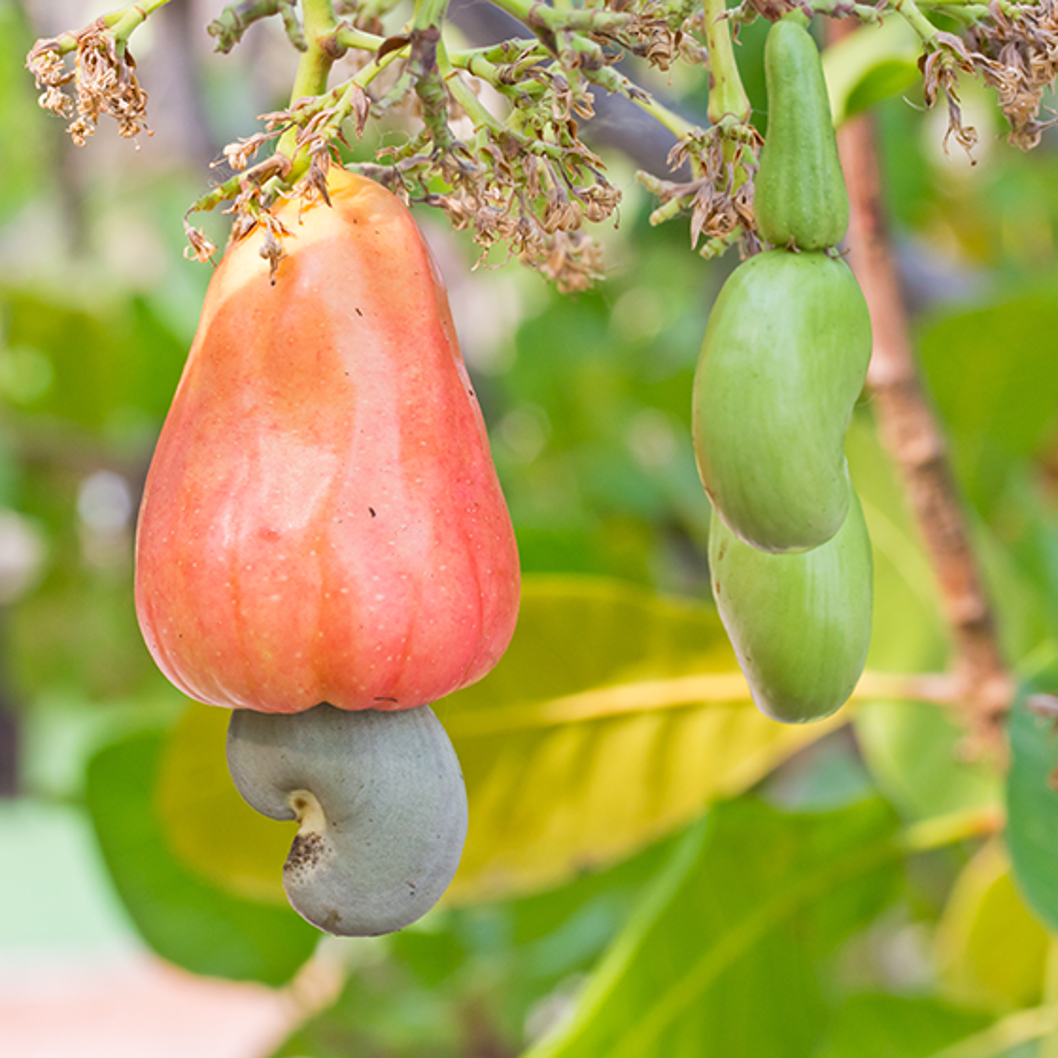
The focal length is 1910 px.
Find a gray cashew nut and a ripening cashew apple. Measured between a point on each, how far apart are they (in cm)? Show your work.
Gray cashew nut: pixel (356, 809), depth ≈ 25.7 cm
Ripening cashew apple: pixel (335, 543), depth ≈ 25.3 cm
Offset across the image ≈ 3.6 cm
Depth offset = 25.7 − 25.3 = 0.4 cm
Straight-line distance = √(offset across the image² + depth offset²) = √(3.6² + 0.4²) = 3.6 cm
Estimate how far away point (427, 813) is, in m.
0.26
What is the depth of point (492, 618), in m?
0.26
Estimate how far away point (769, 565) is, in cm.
26.6
